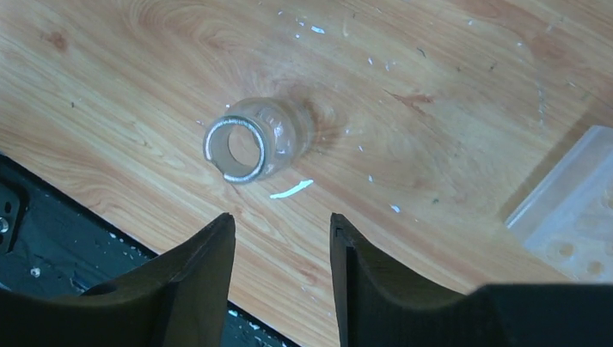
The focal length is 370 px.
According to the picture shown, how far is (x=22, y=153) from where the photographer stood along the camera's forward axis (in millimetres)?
304

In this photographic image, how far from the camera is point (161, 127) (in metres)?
0.270

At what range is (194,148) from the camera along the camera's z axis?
0.268 m

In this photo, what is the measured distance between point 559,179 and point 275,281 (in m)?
0.198

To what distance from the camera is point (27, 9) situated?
27.0cm

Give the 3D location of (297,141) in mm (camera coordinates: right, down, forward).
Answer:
(-5, -18, 213)

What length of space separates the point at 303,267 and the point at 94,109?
20.1cm

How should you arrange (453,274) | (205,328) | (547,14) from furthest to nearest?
(453,274), (547,14), (205,328)

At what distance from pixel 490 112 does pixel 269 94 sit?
0.137 metres

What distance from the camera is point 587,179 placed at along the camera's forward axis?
0.627ft

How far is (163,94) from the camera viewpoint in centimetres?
26.3

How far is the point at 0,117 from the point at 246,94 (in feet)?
0.728

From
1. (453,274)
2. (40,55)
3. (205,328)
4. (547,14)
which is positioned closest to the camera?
(205,328)

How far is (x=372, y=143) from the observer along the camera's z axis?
240 mm

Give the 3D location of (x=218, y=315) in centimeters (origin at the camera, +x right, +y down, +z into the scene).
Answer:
(-2.7, 4.4, 11.3)

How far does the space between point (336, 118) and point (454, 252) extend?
0.118 meters

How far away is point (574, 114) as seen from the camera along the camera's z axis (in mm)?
212

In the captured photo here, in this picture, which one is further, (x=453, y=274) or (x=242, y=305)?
(x=242, y=305)

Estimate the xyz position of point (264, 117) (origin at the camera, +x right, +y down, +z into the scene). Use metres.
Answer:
(-0.021, -0.028, 0.184)

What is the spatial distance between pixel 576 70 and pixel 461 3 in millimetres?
74

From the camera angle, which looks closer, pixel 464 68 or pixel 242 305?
pixel 464 68

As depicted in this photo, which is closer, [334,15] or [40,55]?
[334,15]

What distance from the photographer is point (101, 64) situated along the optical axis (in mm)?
268
